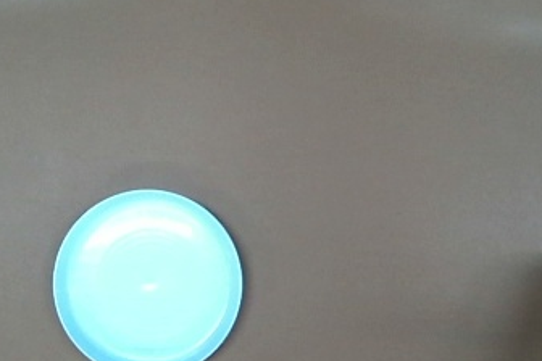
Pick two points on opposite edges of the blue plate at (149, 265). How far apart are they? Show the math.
Real span ≈ 18.5 cm
Opposite edges: (54, 284), (241, 284)
Apparent span = 241 - 54 = 187 px
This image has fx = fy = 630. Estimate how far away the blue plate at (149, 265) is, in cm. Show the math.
Depth = focal length × real span / apparent span = 630 × 18.5 / 187 = 62.3 cm
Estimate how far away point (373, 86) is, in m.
0.632
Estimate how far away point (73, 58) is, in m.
0.630
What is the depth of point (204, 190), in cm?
63.1
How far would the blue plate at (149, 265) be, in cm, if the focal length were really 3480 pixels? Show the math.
Depth = focal length × real span / apparent span = 3480 × 18.5 / 187 = 344.3 cm
